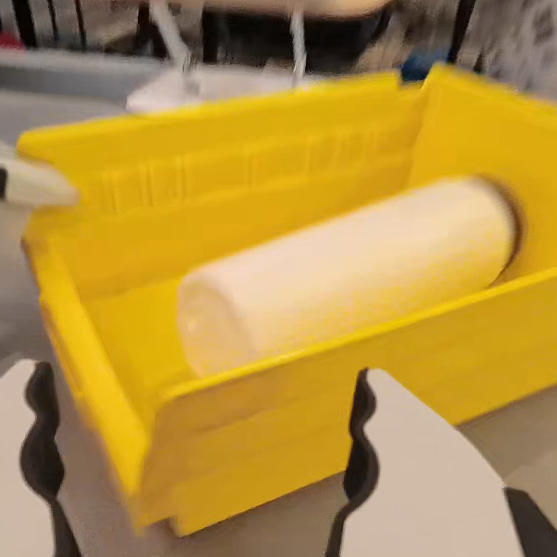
What's the range from the camera to the cream bottle at x=344, y=278?
Answer: About 0.249 meters.
how far point x=117, y=433 from point x=479, y=430
Answer: Around 0.187 meters, point to point.
If you measured from the camera, would point x=439, y=41 or point x=527, y=29 be closer?
Answer: Pretty sure it's point x=527, y=29.
How far does point x=117, y=433 lie from the point of view of this shot?
Answer: It's roughly 0.173 meters from the lens.
Is the distance from the camera to point x=410, y=510 smaller than the distance from the camera to point x=479, y=430?
Answer: yes
What is the distance between the camera and point x=398, y=506?
Answer: It's about 0.080 meters away.
